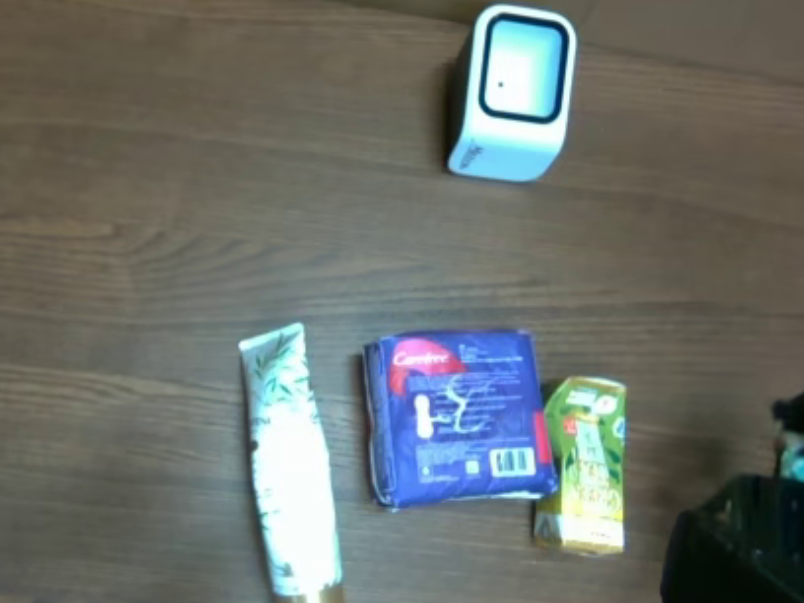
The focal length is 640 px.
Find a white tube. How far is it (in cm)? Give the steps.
Location: (286, 434)
Opposite edges: (255, 484), (330, 475)
Span in pixels = sqrt((330 - 255)**2 + (484 - 475)**2) = 76 px
Physical span ~ 5.3 cm
Depth = focal length * physical span / span in pixels = 640 * 5.3 / 76 = 44.6 cm
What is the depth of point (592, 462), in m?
0.493
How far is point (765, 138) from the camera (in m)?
0.643
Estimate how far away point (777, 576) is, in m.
0.071
